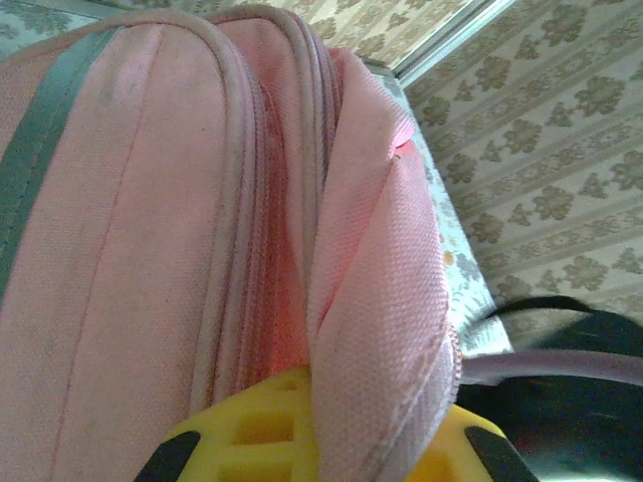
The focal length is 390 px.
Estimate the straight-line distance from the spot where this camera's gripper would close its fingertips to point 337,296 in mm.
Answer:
34

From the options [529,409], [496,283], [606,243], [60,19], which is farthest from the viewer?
[496,283]

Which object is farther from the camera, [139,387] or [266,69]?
[266,69]

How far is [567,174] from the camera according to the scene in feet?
2.32

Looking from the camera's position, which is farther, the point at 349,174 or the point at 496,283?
the point at 496,283

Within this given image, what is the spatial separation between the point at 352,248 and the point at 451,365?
0.089ft

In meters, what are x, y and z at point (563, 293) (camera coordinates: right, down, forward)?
(0.456, 0.100, 0.743)

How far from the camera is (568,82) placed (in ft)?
2.24

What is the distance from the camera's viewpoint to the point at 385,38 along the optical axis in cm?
76.1

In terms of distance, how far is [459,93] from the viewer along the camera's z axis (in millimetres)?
824

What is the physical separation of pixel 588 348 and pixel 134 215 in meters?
0.15

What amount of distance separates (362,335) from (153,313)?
0.207 ft

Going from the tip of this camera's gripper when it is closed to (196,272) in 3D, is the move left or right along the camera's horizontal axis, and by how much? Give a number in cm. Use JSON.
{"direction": "left", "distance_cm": 3.6}

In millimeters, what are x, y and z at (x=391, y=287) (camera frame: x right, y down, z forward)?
(11, 8, 66)

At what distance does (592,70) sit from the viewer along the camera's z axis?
656 mm

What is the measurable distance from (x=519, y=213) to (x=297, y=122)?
0.78m

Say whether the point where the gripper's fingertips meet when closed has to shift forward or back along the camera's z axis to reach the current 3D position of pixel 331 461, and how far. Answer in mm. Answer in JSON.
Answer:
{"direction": "back", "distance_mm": 38}

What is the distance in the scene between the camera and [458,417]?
0.221ft

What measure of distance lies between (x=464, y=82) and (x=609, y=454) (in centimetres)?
82.5

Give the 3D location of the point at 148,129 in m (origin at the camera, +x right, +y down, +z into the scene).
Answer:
(-0.054, -0.034, 0.119)

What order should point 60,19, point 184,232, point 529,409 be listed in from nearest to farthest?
point 184,232
point 529,409
point 60,19

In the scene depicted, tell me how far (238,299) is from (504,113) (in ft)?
2.66

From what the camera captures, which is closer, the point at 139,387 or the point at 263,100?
the point at 139,387

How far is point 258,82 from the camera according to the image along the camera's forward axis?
0.12 metres

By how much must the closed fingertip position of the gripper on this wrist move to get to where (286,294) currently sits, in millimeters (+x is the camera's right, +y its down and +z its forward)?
(-12, -20, 9)

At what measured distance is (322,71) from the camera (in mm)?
106

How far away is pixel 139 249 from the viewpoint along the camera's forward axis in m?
0.11
